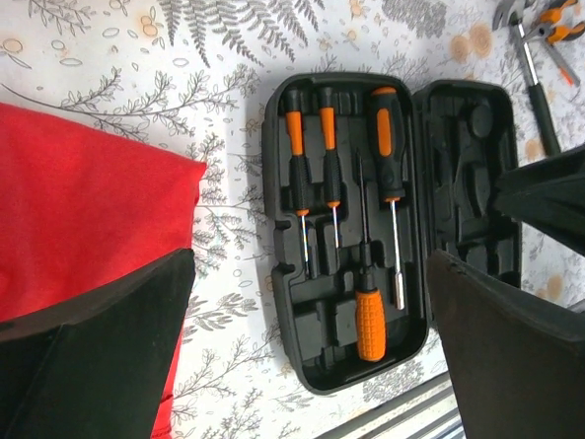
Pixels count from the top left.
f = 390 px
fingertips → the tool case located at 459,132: 29.8 cm
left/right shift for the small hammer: right 22.8 cm
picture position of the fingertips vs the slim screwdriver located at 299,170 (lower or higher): lower
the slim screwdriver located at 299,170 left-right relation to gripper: left
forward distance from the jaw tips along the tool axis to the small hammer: 37.5 cm
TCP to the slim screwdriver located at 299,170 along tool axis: 12.5 cm
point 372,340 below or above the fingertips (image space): below
